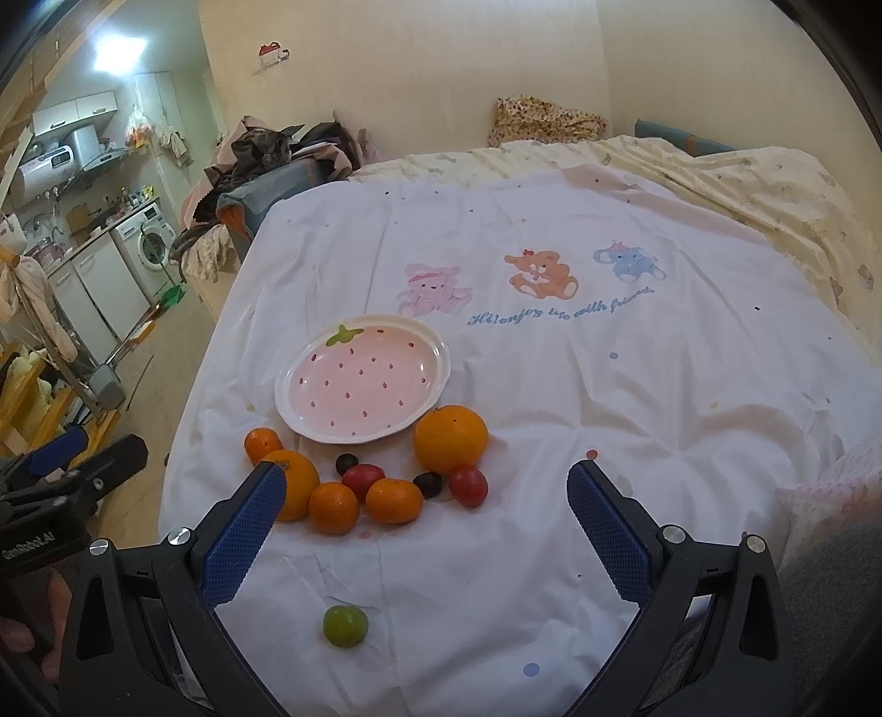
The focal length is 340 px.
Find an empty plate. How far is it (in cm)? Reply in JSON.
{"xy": [309, 419], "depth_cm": 34.2}
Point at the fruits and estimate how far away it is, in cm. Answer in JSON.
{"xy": [386, 486], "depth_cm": 25.0}
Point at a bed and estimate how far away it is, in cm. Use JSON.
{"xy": [633, 386], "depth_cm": 30.0}
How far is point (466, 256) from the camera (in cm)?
55.2
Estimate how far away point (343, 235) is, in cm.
67.1
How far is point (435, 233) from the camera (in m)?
0.626
